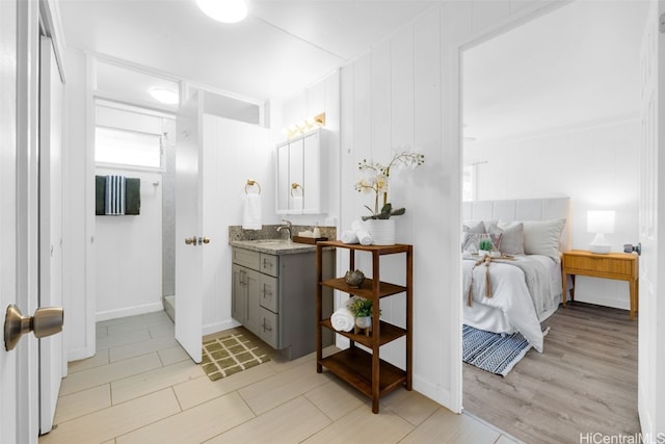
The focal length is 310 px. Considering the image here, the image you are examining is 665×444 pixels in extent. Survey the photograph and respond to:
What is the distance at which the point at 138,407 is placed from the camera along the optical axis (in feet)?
5.98

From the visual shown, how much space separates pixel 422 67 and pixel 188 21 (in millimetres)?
1594

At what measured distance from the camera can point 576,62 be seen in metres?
2.55

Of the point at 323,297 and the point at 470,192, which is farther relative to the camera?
the point at 470,192

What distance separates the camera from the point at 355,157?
2484mm

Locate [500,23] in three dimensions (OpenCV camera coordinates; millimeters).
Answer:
(884, -1046, 1612)

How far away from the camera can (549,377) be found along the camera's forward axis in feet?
7.11

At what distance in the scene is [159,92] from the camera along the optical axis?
9.43 feet

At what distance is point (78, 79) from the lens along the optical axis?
2.41 metres

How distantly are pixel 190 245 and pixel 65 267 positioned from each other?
98cm

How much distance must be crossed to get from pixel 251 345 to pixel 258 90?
248 cm

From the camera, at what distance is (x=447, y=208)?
1.86 m

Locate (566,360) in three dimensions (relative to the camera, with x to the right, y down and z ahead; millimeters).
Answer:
(1861, 1098, 2430)

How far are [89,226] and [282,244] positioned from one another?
1554 millimetres

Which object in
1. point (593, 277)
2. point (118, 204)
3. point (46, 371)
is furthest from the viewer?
point (593, 277)

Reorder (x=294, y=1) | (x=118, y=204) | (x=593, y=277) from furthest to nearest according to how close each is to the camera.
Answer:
(x=593, y=277)
(x=118, y=204)
(x=294, y=1)

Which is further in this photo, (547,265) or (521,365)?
(547,265)

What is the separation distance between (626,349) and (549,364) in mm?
871

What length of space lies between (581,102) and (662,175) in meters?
2.90

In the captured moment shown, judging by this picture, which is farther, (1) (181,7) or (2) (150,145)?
(2) (150,145)

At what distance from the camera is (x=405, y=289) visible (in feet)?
6.46

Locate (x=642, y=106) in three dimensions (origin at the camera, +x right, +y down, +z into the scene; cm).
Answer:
(175, -65, 173)

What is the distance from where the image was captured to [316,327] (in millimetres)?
2352
